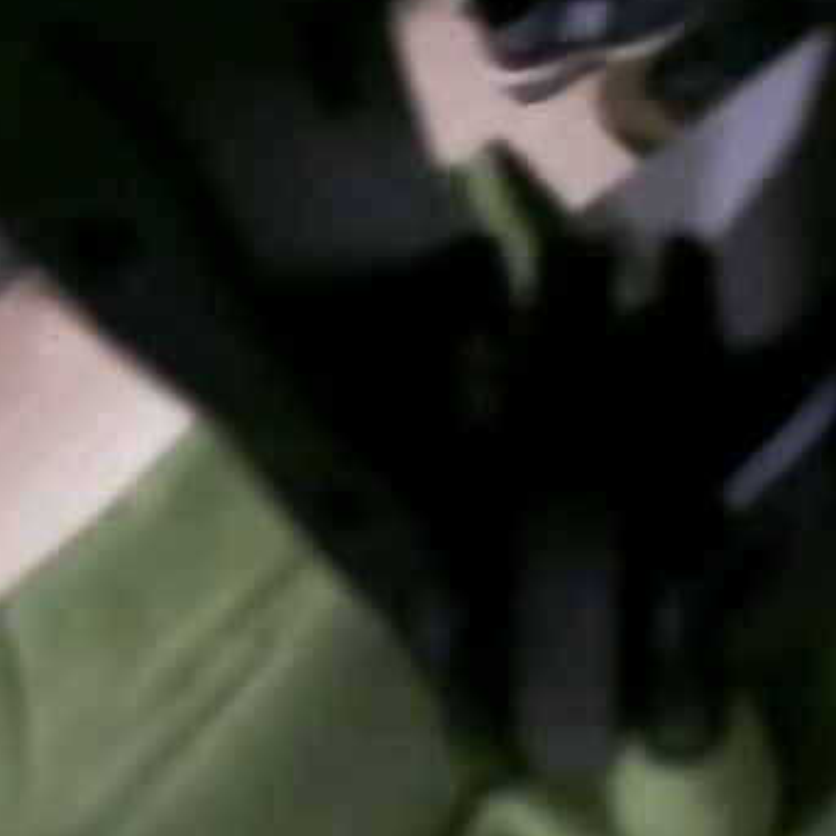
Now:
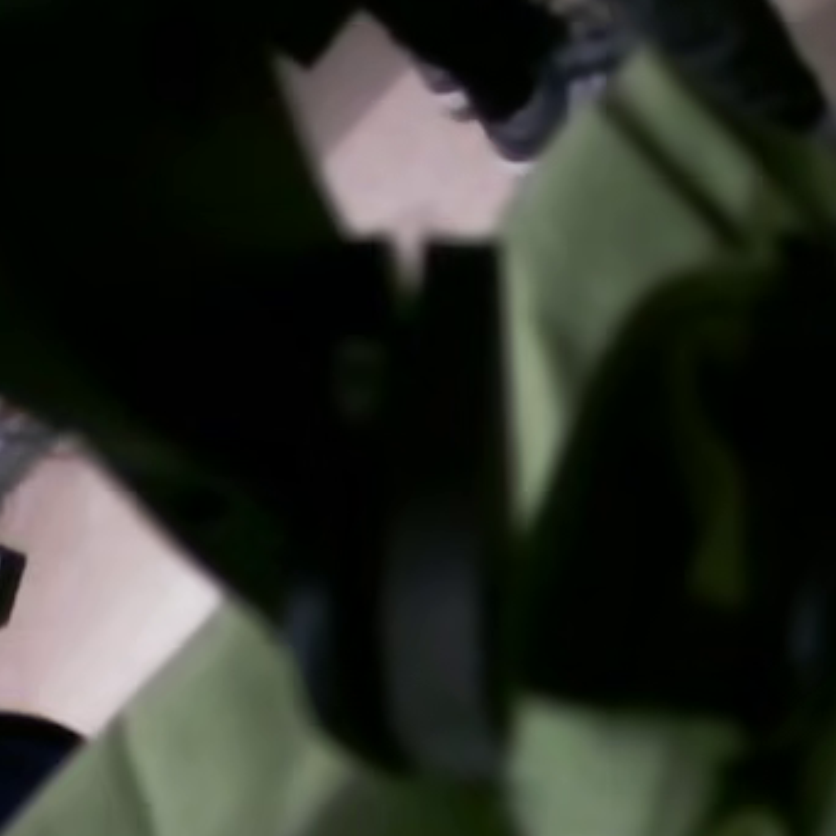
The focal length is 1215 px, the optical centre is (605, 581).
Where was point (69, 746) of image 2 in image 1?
out of view
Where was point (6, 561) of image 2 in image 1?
out of view
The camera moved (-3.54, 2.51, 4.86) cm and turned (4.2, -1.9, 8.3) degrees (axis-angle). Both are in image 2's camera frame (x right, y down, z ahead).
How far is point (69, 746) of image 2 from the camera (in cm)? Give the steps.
Same point in image 1: out of view, so can't triangulate
Depth ≈ 36.1 cm
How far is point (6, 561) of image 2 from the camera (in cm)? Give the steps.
Same point in image 1: out of view, so can't triangulate
Depth ≈ 185.3 cm
